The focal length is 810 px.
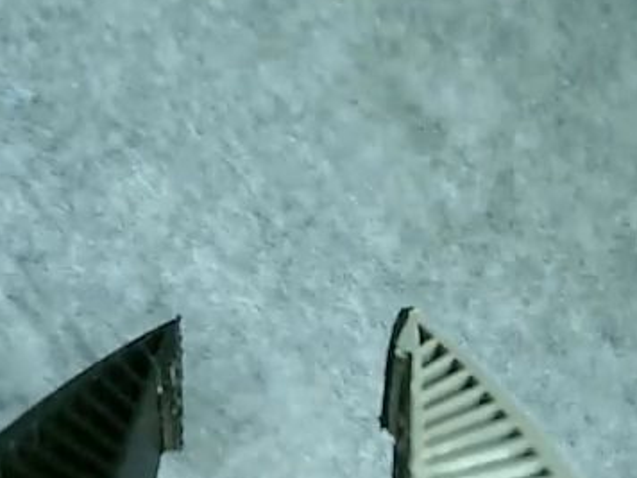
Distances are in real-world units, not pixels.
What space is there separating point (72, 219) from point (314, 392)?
0.057m

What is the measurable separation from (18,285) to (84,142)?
28 millimetres

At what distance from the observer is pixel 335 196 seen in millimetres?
156

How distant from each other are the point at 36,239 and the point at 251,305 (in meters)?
0.041

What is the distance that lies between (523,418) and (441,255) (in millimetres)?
61

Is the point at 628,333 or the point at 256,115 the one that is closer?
the point at 256,115

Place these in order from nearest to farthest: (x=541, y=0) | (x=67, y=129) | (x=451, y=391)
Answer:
1. (x=451, y=391)
2. (x=67, y=129)
3. (x=541, y=0)

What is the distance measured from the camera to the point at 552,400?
0.566ft

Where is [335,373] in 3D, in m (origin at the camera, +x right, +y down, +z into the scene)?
(0.003, 0.026, 0.158)

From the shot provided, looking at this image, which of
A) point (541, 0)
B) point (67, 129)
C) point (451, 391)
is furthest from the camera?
point (541, 0)

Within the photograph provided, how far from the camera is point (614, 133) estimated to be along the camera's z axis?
0.567ft

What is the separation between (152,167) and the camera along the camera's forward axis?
0.478ft

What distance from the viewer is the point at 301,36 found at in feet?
0.500

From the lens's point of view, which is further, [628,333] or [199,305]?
[628,333]

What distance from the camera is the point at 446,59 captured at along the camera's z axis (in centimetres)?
16.1

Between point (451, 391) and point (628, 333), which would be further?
point (628, 333)

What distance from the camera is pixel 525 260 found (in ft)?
0.554

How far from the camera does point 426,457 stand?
0.317 feet

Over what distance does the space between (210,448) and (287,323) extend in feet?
0.091

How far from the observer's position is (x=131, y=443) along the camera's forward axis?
4.01 inches

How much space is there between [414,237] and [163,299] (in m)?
0.051

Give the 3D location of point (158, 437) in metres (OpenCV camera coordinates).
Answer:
(-0.024, 0.029, 0.117)

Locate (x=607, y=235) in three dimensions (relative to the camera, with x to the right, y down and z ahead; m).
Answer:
(0.059, -0.001, 0.174)
